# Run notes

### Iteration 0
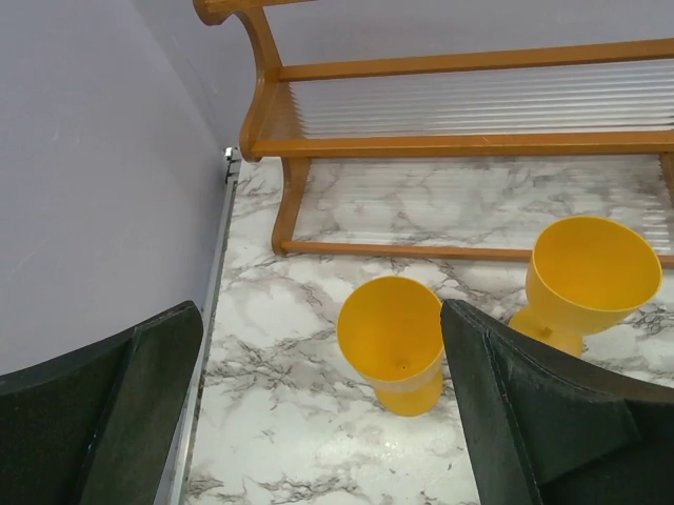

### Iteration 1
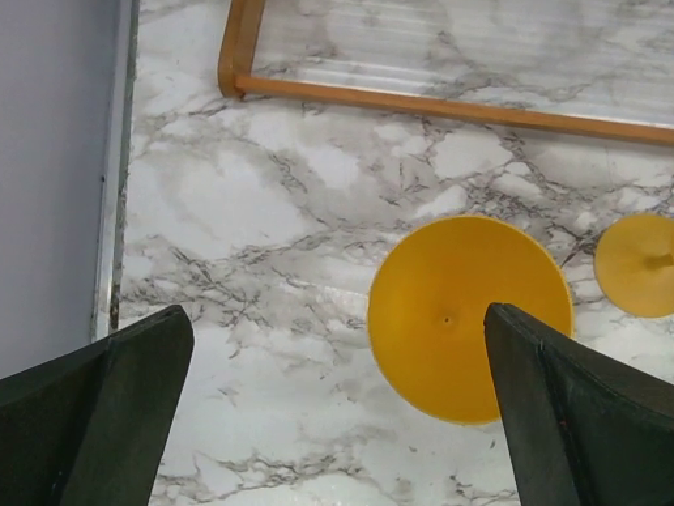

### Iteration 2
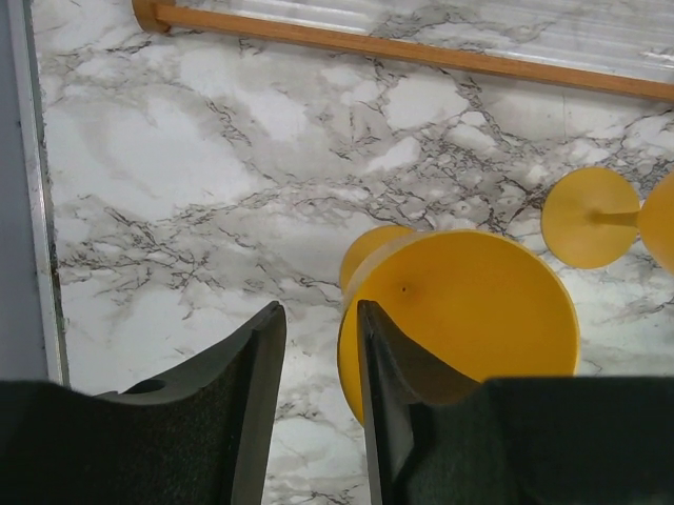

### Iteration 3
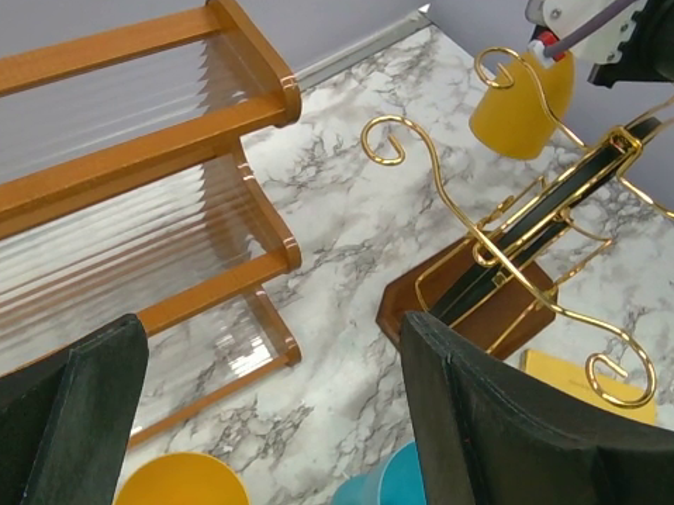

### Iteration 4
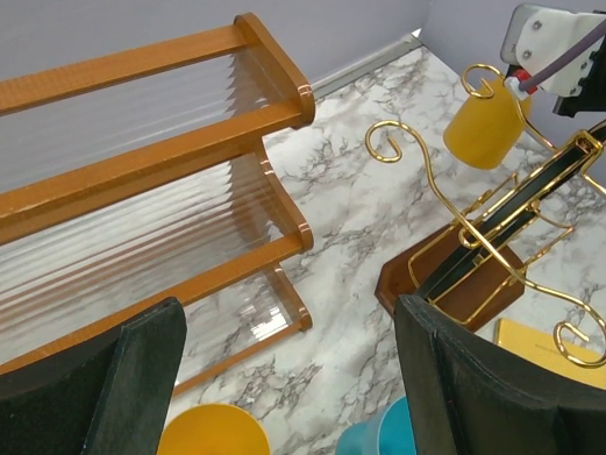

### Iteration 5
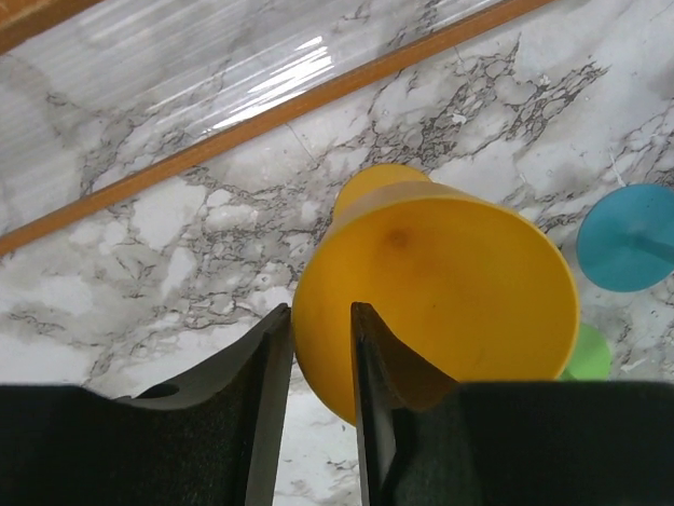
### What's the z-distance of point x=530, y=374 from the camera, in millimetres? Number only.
135

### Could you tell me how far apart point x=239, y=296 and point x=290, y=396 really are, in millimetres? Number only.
89

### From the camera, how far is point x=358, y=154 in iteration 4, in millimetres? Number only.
709

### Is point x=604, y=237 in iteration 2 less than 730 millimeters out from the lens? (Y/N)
Y

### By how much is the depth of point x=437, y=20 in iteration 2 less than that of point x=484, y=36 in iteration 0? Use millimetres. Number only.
248

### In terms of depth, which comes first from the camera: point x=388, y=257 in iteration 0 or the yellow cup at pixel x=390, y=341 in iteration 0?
yellow cup at pixel x=390, y=341 in iteration 0

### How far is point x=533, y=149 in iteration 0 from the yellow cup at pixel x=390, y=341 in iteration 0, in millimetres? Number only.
224

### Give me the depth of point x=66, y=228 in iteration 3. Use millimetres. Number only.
577

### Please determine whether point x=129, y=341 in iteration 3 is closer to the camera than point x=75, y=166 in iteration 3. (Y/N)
Y

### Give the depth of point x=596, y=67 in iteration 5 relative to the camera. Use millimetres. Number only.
254

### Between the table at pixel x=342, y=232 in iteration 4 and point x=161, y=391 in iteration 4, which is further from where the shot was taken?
table at pixel x=342, y=232 in iteration 4

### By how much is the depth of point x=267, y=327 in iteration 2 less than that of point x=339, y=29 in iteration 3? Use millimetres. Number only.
670

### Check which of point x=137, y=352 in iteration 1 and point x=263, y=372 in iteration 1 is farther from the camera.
point x=263, y=372 in iteration 1

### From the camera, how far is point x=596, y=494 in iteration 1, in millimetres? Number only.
80

